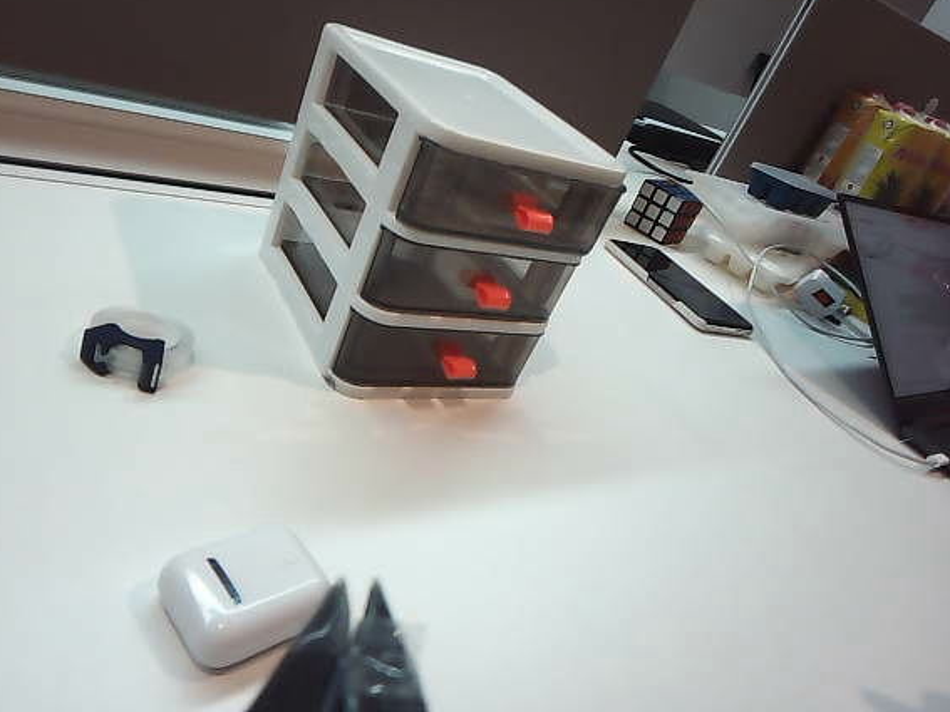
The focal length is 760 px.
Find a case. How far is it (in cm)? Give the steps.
Position in the image: (242, 592)
Endpoints: (173, 627), (313, 557)
Span in pixels = sqrt((313 - 173)^2 + (627 - 557)^2) = 157 px
Actual span: about 5.3 cm
Distance from the camera = focal length * actual span / span in pixels = 760 * 5.3 / 157 = 25.7 cm
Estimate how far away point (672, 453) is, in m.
0.496
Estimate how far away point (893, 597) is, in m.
0.446
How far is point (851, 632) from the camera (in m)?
0.403
